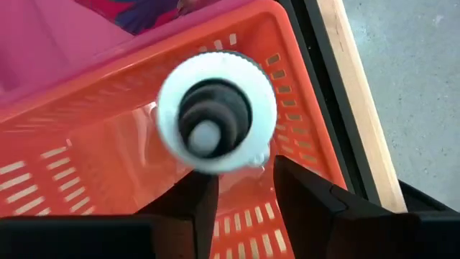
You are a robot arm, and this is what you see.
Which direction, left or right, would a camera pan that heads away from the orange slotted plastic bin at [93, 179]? right
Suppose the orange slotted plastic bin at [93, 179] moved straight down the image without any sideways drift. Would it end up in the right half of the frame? no
